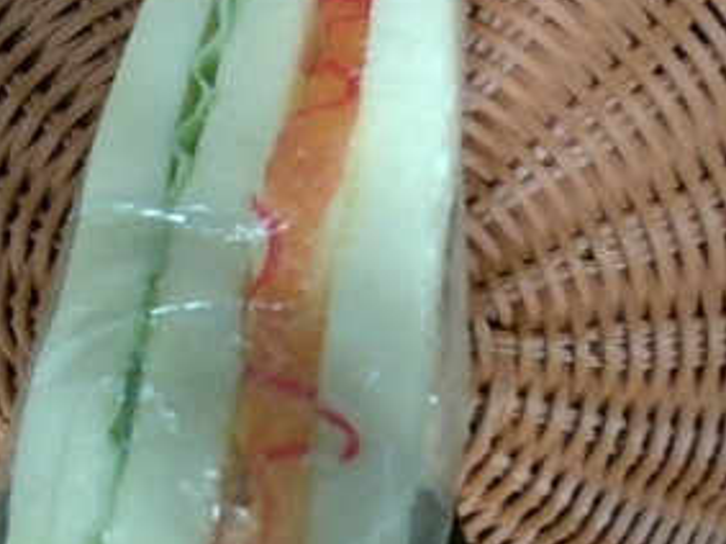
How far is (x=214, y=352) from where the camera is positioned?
0.389ft

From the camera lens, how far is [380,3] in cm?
14.3

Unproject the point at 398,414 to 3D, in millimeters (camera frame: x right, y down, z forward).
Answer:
(4, 16, 119)

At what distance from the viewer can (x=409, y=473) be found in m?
0.117

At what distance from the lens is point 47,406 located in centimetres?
11.9

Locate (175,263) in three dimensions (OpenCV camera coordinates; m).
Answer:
(-0.023, -0.001, 0.124)

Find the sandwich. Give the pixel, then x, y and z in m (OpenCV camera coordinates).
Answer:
(247, 399), at (-0.013, 0.014, 0.117)

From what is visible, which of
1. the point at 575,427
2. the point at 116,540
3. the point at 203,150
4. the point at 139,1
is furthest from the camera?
the point at 575,427

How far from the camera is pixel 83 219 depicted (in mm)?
130

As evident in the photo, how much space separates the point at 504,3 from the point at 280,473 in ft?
0.321

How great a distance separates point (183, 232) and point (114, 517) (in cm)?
3.5

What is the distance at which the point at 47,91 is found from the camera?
0.608 feet

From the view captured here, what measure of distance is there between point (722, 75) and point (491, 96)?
4.2cm

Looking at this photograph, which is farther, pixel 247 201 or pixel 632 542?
pixel 632 542

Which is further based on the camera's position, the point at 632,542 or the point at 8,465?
the point at 632,542

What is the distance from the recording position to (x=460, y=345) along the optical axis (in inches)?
5.94

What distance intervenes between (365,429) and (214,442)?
0.69 inches

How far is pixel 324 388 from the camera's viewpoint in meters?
0.118
